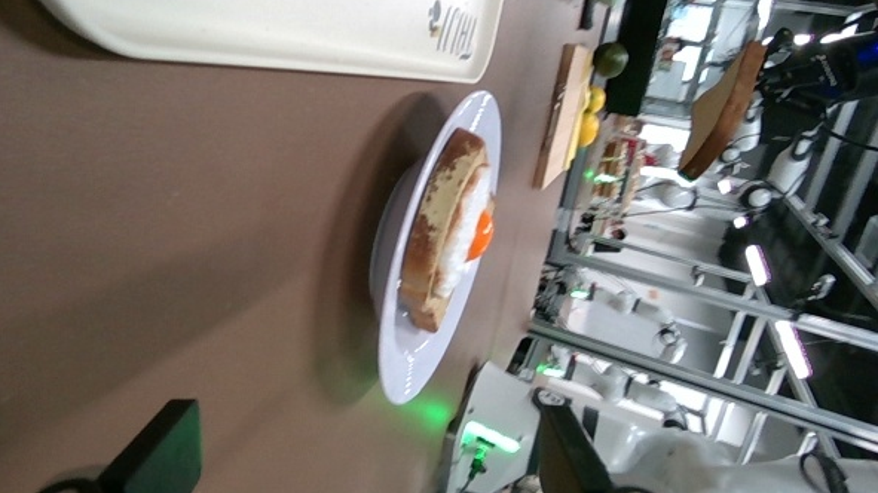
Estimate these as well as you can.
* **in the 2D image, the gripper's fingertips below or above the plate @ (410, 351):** below
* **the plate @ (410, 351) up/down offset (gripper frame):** down 2 inches
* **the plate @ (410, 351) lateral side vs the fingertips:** right
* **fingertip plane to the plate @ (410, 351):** 9 inches
